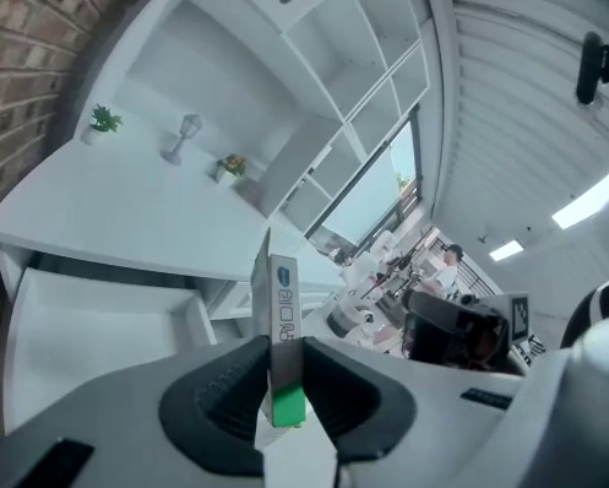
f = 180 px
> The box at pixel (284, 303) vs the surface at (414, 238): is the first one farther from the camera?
No
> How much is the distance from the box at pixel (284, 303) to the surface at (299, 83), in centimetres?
77.4 centimetres
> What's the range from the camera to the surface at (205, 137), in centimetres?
65.9 centimetres
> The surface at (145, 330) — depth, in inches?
10.8 inches
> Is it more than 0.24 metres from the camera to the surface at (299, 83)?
Yes
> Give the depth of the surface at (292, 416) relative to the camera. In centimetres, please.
9.0 centimetres
